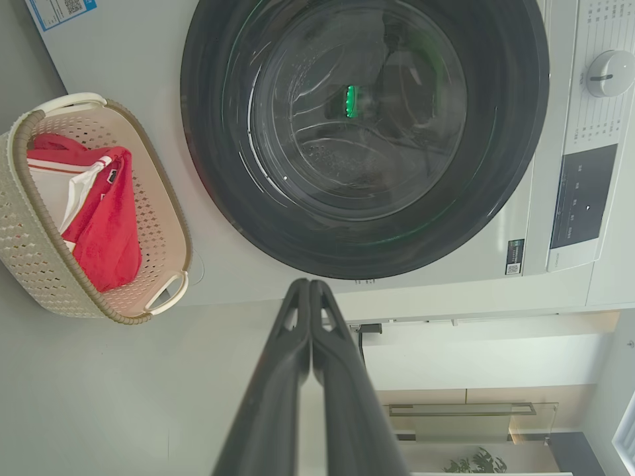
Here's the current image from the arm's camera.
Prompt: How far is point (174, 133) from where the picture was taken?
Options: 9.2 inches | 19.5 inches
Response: 19.5 inches

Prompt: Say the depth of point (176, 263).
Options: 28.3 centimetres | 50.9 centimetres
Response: 50.9 centimetres

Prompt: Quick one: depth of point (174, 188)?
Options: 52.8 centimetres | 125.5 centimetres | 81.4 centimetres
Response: 52.8 centimetres

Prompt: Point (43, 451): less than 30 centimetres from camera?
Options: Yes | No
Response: No

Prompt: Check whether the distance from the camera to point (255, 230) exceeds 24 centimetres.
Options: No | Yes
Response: Yes

